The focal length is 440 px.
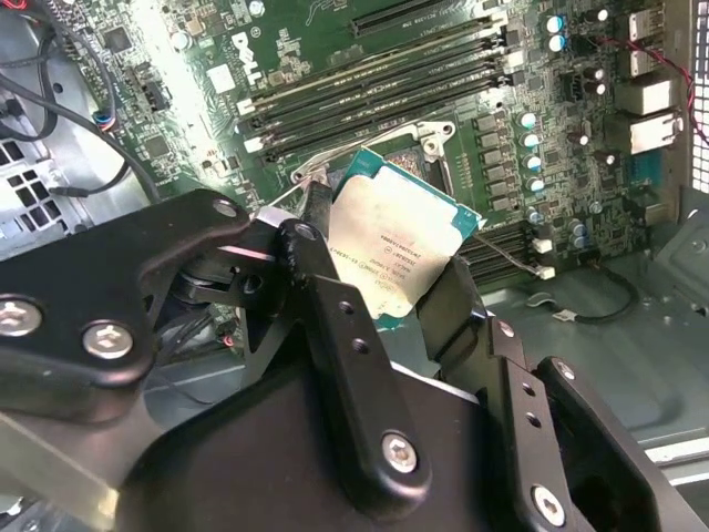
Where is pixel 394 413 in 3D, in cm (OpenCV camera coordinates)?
(0.6, 2.3, 6.8)

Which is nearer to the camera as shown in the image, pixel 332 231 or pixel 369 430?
pixel 369 430

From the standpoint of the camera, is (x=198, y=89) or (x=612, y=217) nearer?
(x=198, y=89)

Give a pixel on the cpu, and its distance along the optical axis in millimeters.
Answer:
(406, 249), 142 millimeters

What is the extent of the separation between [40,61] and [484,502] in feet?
0.963

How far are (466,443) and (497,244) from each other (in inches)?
9.17

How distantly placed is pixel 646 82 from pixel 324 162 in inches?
7.12

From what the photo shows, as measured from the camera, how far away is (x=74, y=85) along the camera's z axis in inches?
10.26

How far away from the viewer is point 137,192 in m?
0.293

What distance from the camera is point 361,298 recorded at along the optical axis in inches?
3.64

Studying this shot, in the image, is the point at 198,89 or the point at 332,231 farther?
the point at 198,89

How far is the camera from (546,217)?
28.9cm

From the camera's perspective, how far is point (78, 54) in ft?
0.797

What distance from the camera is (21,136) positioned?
25.1 centimetres

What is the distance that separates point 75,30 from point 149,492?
0.274 meters

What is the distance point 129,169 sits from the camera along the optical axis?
285 mm

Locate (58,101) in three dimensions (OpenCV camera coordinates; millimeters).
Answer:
(-181, -100, 267)

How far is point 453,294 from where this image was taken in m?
0.137
